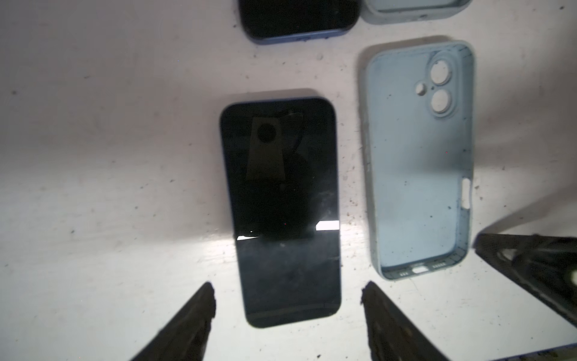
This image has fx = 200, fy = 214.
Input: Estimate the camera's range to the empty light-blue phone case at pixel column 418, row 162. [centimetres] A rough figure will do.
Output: It's roughly 15 centimetres from the lens.
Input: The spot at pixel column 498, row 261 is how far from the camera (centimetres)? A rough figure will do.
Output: Looks like 15 centimetres.
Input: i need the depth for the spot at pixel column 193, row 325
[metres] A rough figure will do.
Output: I'd estimate 0.07 metres.
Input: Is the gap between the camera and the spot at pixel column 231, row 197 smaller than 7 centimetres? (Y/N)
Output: N
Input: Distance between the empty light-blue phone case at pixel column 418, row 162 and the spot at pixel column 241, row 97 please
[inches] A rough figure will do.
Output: Close to 5 inches.
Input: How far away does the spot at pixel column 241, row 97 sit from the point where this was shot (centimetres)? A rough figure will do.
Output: 13 centimetres, roughly.
